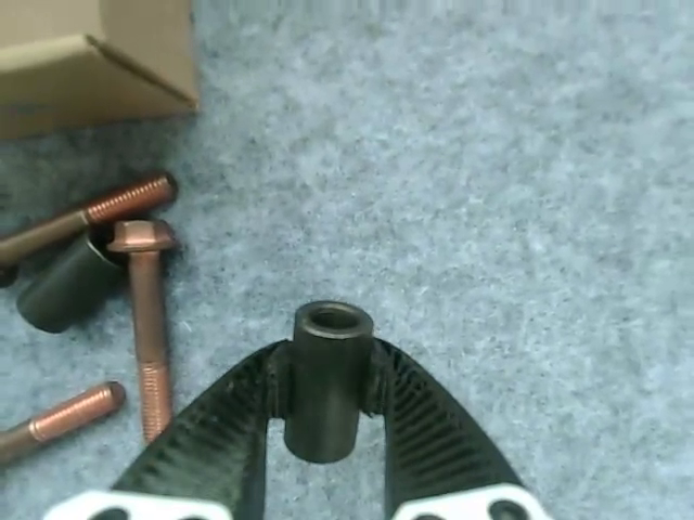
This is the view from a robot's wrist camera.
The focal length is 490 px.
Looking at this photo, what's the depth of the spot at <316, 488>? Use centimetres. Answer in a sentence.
Along the camera's viewing axis, the spot at <316, 488> is 16.1 centimetres out.
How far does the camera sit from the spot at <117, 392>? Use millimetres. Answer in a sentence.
The z-distance from the camera to the spot at <117, 392> is 165 millimetres.
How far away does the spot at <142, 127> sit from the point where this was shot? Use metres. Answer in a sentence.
The distance between the lens and the spot at <142, 127> is 0.161 metres.
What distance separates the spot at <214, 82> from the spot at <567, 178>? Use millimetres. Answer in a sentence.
The distance from the spot at <214, 82> to the spot at <567, 178> is 114 millimetres.
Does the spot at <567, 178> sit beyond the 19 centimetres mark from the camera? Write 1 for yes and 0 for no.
0
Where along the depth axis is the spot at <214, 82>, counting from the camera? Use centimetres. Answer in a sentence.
The camera sees the spot at <214, 82> at a depth of 15.7 centimetres.
